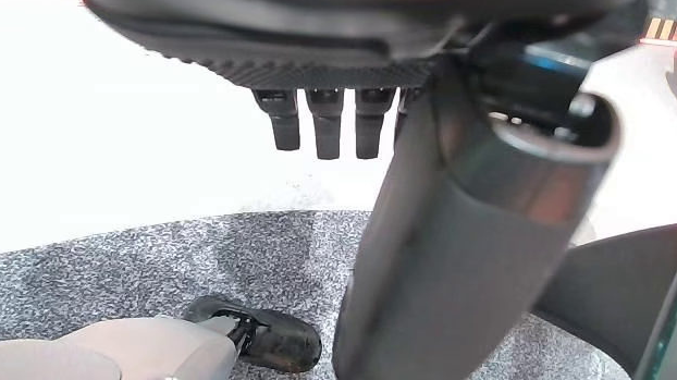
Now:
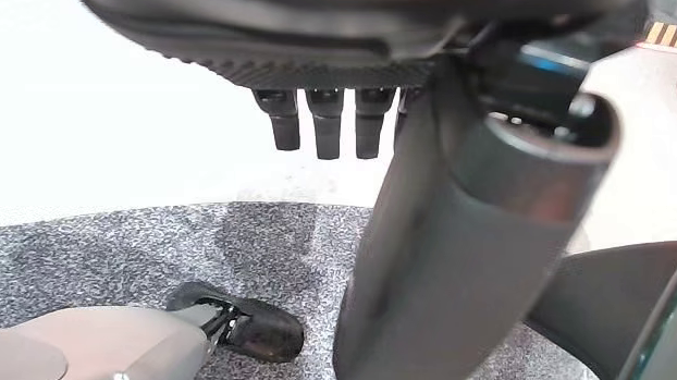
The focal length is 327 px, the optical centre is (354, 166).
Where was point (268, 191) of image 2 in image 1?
[276, 200]
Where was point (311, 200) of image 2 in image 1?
[320, 207]
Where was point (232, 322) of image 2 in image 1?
[250, 333]
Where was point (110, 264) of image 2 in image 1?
[124, 282]
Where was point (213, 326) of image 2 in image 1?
[235, 336]
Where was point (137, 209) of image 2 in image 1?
[149, 226]
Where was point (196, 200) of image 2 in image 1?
[206, 214]
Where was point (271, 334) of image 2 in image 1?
[289, 344]
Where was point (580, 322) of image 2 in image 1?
[595, 310]
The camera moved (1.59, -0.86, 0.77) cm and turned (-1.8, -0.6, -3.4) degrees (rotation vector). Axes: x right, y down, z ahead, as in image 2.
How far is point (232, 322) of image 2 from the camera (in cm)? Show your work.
In image 1: (250, 333)
Lens distortion: small
Without the rotation = (250, 333) rotated by (1.8, 0.6, 3.4) degrees = (246, 314)
Shift in x = 246 - 232 = 14 px
Pixels from centre = 246 - 354 = -108 px
Depth = (focal length * move right - pixels from centre * move ahead) / shift = (327 * 1.59 - (-108) * 0.77) / 14 = (519.93 - (-83.16)) / 14 = 603.09 / 14 = 43.1 cm
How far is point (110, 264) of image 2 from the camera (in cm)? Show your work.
In image 1: (124, 282)
Lens distortion: small
Without the rotation = (124, 282) rotated by (1.8, 0.6, 3.4) degrees = (125, 256)
Shift in x = 125 - 110 = 15 px
Pixels from centre = 125 - 354 = -229 px
Depth = (focal length * move right - pixels from centre * move ahead) / shift = (327 * 1.59 - (-229) * 0.77) / 15 = (519.93 - (-176.33)) / 15 = 696.26 / 15 = 46.4 cm
